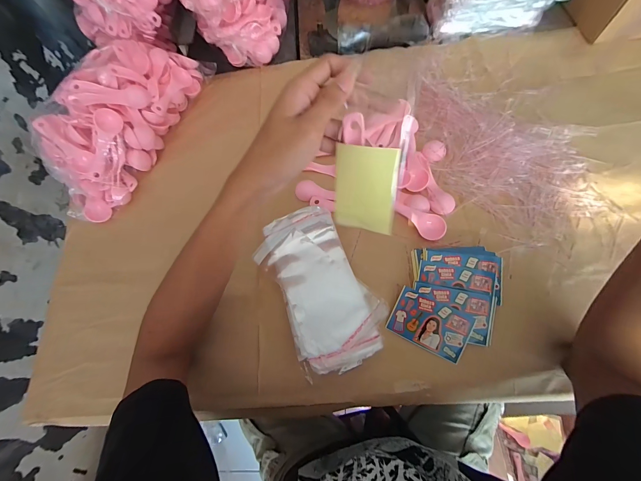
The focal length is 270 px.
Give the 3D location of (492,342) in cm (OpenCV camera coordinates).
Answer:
(21.2, 12.5, 33.1)

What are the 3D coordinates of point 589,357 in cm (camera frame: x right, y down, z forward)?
(27.1, 11.8, 27.1)

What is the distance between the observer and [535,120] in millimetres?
429

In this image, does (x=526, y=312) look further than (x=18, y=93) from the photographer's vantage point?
No

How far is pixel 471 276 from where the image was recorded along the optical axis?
13.24 inches

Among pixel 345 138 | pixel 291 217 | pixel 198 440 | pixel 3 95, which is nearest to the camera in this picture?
pixel 345 138

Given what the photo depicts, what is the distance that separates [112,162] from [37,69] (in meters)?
0.842

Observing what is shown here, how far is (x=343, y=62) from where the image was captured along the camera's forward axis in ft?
0.724

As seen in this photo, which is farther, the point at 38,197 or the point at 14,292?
the point at 38,197

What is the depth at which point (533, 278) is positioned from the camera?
34.8cm

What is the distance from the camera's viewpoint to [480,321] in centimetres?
32.5

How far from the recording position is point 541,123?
42.3 centimetres

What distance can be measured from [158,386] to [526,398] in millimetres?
408

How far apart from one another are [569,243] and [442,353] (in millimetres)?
227

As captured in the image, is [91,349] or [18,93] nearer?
[91,349]

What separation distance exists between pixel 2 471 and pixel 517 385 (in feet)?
4.220

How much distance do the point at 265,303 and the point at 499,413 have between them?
548 mm

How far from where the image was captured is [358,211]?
27.2 cm

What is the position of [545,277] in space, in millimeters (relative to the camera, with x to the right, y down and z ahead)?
(289, 47, 346)

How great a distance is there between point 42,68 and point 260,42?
2.965 feet

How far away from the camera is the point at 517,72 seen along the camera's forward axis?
481mm

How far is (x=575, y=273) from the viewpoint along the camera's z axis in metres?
0.345

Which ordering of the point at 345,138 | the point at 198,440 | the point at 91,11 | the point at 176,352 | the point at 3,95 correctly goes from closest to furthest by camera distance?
the point at 345,138
the point at 198,440
the point at 176,352
the point at 91,11
the point at 3,95
